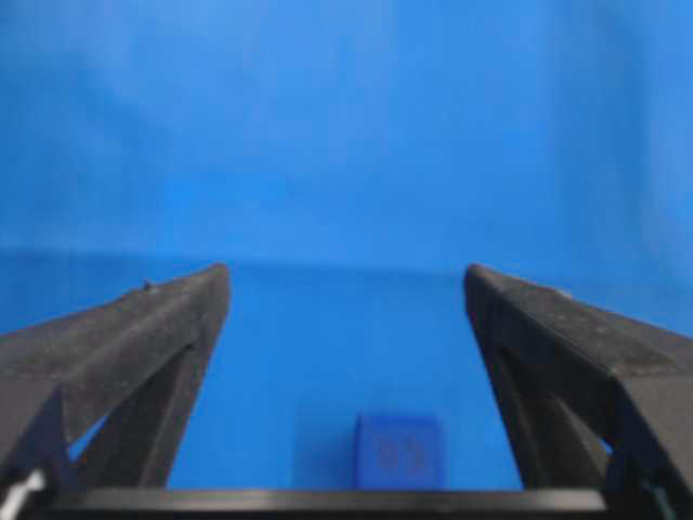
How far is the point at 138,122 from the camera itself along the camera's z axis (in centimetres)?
42.7

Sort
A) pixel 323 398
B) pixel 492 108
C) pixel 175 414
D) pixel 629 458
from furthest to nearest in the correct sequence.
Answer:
pixel 492 108 → pixel 323 398 → pixel 175 414 → pixel 629 458

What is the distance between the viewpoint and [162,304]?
0.128 metres

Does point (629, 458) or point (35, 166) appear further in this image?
point (35, 166)

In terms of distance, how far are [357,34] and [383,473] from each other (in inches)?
11.28

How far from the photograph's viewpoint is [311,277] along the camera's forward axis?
0.381 m

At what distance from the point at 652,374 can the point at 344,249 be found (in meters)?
0.299

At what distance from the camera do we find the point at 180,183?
408 mm

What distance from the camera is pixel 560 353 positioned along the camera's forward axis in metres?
0.105

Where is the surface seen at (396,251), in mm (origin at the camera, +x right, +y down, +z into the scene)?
(35, -2, 387)

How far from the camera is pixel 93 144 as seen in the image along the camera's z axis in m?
0.420

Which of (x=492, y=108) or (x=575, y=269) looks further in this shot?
(x=492, y=108)

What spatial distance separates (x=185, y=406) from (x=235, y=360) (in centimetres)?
22.3

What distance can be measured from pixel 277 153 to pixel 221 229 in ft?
0.195

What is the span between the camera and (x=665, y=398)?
0.290 ft

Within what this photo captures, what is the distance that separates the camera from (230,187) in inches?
15.98

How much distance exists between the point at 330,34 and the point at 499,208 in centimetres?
16.4

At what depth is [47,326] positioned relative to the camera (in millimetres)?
115

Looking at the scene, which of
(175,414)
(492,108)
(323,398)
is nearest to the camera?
(175,414)

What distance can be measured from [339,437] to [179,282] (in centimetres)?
21.7

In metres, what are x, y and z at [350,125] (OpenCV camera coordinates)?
(0.010, -0.080, 0.423)

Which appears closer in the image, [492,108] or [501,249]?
[501,249]

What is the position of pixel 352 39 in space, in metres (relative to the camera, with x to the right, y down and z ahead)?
(0.012, -0.141, 0.451)
